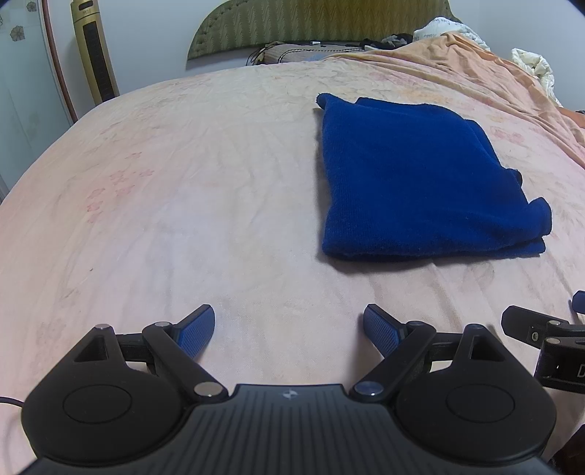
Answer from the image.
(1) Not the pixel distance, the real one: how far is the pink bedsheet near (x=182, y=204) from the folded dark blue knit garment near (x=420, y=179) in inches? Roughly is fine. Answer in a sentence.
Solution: The pink bedsheet near (x=182, y=204) and the folded dark blue knit garment near (x=420, y=179) are 8 in apart.
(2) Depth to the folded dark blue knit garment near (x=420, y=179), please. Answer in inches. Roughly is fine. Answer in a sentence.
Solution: The folded dark blue knit garment near (x=420, y=179) is at a depth of 8 in.
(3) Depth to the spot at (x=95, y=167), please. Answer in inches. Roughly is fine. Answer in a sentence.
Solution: The distance from the camera to the spot at (x=95, y=167) comes out to 12 in.
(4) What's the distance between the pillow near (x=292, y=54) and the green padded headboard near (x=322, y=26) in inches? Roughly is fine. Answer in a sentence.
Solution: The pillow near (x=292, y=54) and the green padded headboard near (x=322, y=26) sit about 22 in from each other.
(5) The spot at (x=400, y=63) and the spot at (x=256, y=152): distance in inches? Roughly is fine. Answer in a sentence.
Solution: Taking depth into account, the spot at (x=400, y=63) and the spot at (x=256, y=152) are 22 in apart.
